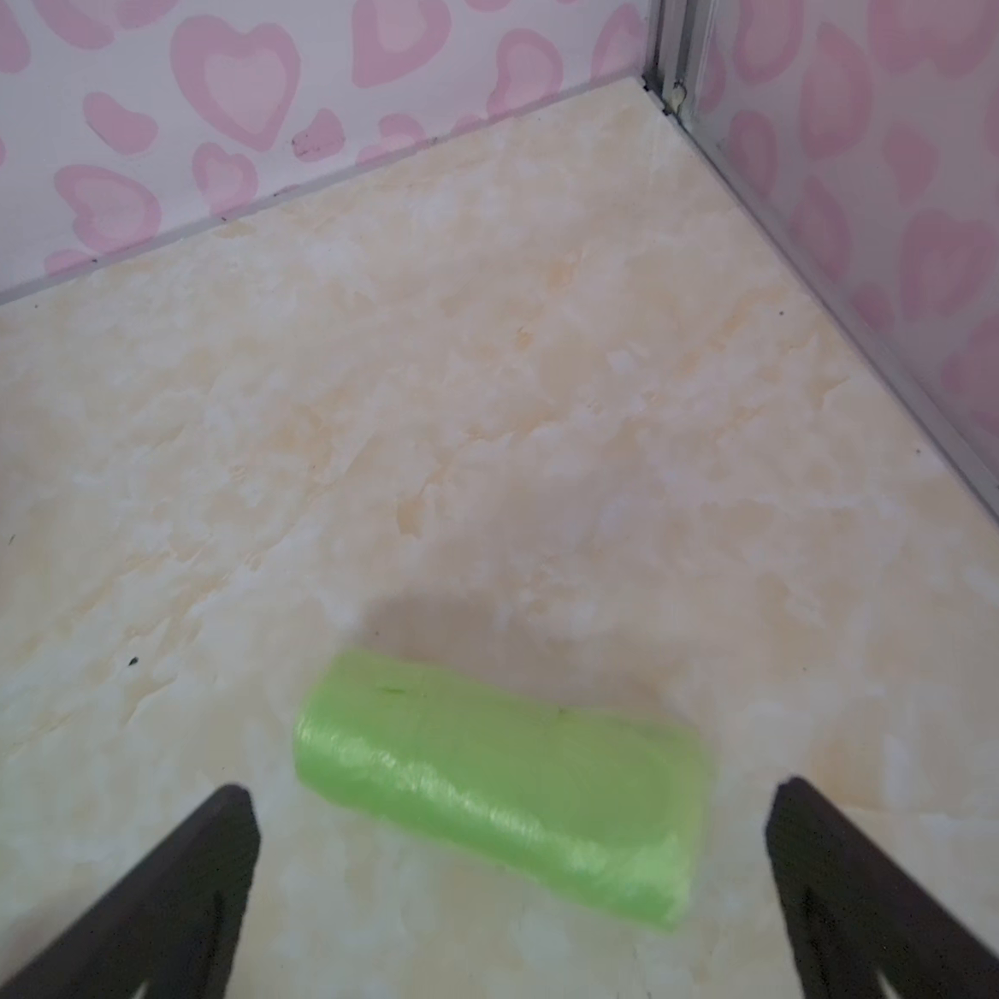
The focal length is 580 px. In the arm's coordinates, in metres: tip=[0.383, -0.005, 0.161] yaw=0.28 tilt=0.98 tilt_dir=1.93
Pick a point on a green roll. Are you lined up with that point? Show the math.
Green roll: pixel (574, 794)
Spot straight below the gripper: (539, 827)
Offset right in the picture ~ 0.012 m
Offset up in the picture ~ 0.009 m
Picture right, in the arm's axes = (cos(yaw), sin(yaw)) = (cos(0.28), sin(0.28)) = (0.961, 0.276)
Picture up, in the arm's axes = (-sin(yaw), cos(yaw)) = (-0.276, 0.961)
Move = offset right * picture right + offset up * picture up = 0.012 * (0.961, 0.276) + 0.009 * (-0.276, 0.961) = (0.009, 0.012) m
New position = tip + move = (0.383, -0.005) + (0.009, 0.012) = (0.392, 0.007) m
Length of the move = sqrt(0.009**2 + 0.012**2) = 0.015 m
Lined up (within 0.02 m)? 0.015 < 0.02, so yes
